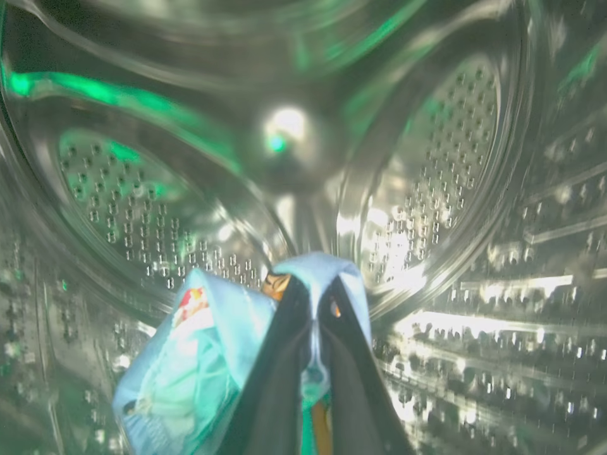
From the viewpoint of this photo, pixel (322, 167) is 293 millimeters away.
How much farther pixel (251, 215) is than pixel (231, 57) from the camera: 57 millimeters.
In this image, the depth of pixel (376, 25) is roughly 233 millimeters.
